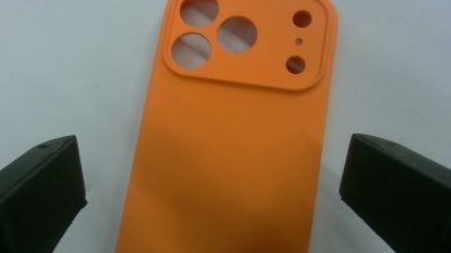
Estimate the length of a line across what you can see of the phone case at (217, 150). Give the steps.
True span ≈ 7.4 cm
Edge pixels: (139, 140), (318, 164)
Span in pixels = √((318 − 139)² + (164 − 140)²) = 181 px
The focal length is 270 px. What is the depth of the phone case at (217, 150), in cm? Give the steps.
Depth = focal length × true span / span in pixels = 270 × 7.4 / 181 = 11.0 cm
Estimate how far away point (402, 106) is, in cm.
11.7
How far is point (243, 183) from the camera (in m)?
0.111
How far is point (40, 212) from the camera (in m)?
0.070
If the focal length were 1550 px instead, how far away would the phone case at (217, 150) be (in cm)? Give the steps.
Depth = focal length × true span / span in pixels = 1550 × 7.4 / 181 = 63.4 cm
